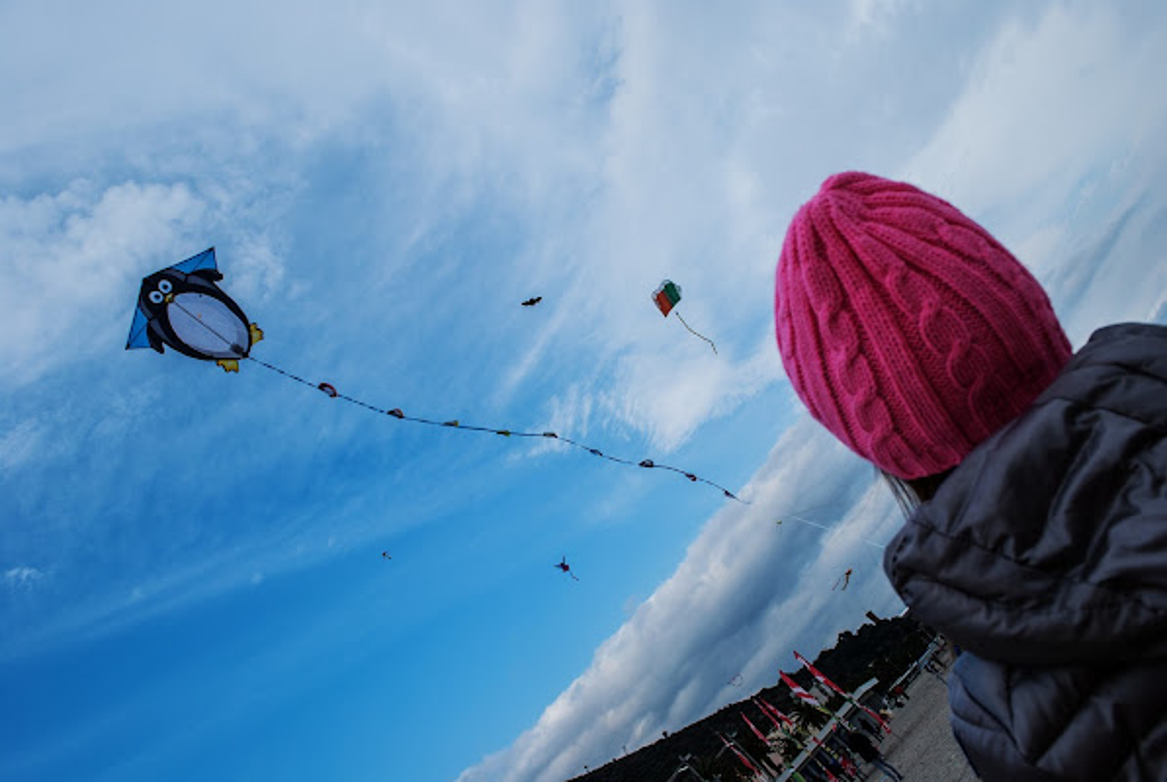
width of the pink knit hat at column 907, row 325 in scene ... 18.7 cm
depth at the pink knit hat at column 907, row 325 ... 62.3 cm
